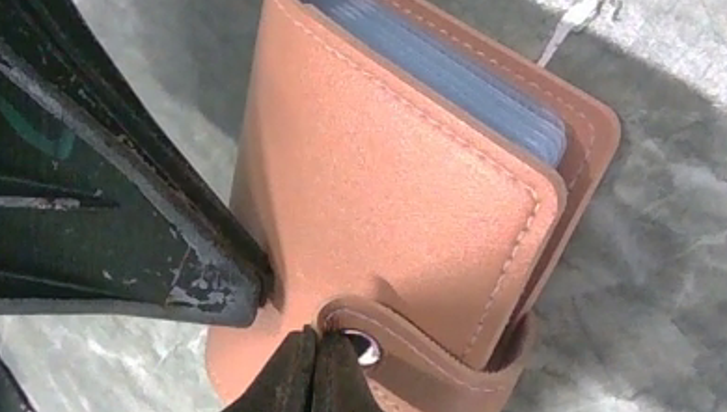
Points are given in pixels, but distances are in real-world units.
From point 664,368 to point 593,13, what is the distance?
6.3 cm

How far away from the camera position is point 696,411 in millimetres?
141

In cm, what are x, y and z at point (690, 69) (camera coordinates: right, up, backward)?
(5.0, 2.1, -12.6)

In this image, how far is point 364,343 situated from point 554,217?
4.6cm

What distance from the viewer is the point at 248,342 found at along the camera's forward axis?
185mm

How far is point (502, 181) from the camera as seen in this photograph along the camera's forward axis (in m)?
0.12

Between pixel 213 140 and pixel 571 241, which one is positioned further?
pixel 213 140

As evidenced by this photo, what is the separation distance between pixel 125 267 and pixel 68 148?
1.05 inches

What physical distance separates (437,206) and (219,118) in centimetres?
9.5

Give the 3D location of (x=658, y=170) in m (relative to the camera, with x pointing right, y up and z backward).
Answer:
(0.048, 0.006, -0.134)

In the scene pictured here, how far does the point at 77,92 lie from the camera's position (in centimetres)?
14.7

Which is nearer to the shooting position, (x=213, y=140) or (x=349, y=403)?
(x=349, y=403)

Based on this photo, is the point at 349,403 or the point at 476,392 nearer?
the point at 349,403

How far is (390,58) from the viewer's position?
0.14m

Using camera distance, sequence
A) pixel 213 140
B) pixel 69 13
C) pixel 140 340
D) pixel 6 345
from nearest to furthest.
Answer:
pixel 69 13 < pixel 213 140 < pixel 140 340 < pixel 6 345

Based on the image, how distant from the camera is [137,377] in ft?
0.95

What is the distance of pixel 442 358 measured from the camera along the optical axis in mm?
140

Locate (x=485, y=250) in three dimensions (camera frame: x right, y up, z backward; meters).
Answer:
(0.019, -0.007, -0.128)

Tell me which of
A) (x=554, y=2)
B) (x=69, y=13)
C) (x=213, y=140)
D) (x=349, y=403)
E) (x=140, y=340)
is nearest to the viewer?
(x=349, y=403)

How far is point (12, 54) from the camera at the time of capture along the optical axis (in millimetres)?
137

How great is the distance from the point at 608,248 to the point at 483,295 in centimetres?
2.8

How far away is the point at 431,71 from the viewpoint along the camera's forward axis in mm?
140

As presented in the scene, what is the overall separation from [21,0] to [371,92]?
0.07 meters
